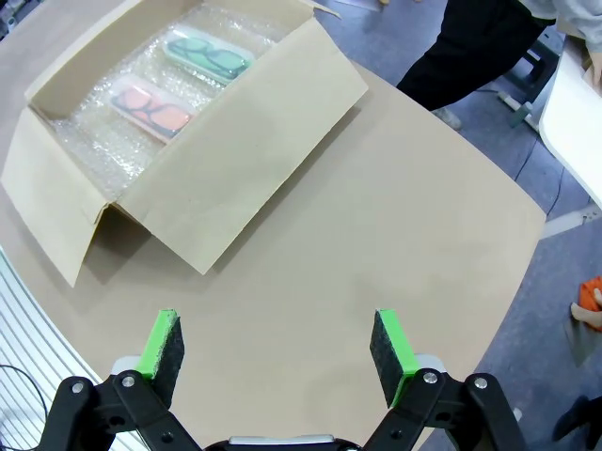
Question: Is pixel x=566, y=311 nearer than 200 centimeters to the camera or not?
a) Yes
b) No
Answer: a) Yes

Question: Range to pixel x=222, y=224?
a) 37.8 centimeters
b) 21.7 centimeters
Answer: a) 37.8 centimeters

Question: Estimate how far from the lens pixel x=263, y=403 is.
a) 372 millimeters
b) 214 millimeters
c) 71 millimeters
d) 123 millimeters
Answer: a) 372 millimeters

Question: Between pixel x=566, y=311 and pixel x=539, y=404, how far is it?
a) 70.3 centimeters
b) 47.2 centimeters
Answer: b) 47.2 centimeters

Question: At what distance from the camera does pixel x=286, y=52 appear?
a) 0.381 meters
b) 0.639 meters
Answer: a) 0.381 meters

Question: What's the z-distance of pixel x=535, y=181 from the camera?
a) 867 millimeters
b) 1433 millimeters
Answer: b) 1433 millimeters

